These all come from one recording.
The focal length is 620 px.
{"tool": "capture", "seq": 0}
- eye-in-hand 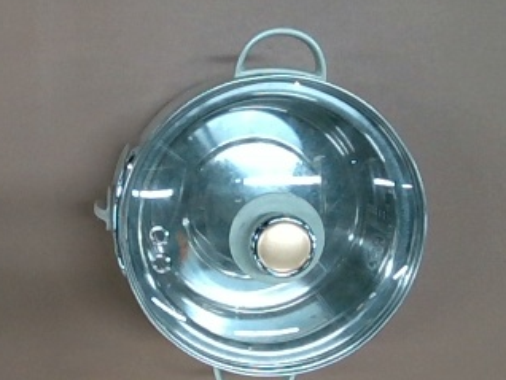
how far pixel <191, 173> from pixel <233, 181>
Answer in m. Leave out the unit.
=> 0.044
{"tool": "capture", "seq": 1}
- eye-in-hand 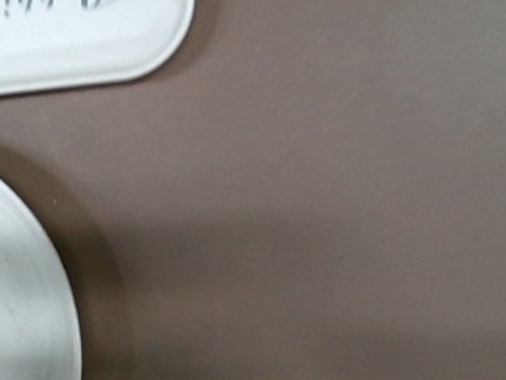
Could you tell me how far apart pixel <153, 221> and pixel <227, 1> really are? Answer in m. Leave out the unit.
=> 0.103
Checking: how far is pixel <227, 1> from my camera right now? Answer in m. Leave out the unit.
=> 0.269
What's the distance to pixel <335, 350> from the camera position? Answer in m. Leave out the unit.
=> 0.272
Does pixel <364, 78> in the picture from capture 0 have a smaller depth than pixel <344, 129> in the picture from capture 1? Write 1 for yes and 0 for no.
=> 0
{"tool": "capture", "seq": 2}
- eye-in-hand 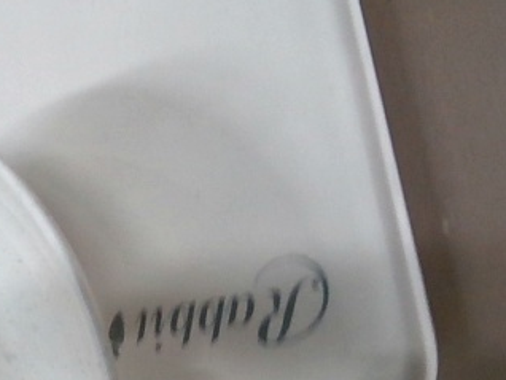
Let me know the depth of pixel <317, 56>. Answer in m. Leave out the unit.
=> 0.204
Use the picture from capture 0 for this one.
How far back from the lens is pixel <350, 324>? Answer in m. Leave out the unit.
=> 0.516
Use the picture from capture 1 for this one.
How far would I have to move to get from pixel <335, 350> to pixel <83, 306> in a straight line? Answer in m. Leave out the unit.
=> 0.118
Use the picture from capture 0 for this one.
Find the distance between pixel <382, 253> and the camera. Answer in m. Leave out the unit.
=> 0.514
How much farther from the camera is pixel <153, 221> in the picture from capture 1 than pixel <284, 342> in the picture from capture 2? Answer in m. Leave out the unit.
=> 0.076
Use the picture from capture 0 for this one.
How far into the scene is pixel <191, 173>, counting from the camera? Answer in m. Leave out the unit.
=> 0.534
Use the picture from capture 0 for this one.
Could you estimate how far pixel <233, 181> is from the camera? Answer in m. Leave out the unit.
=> 0.559
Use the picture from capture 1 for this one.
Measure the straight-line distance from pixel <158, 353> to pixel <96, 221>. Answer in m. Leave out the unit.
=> 0.069
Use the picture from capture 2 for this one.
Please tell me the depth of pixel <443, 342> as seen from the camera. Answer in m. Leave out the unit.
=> 0.191
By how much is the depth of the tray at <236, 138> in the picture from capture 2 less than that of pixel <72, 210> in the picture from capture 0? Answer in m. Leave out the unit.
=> 0.380
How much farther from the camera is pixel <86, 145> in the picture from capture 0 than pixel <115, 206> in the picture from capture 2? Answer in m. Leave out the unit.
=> 0.358
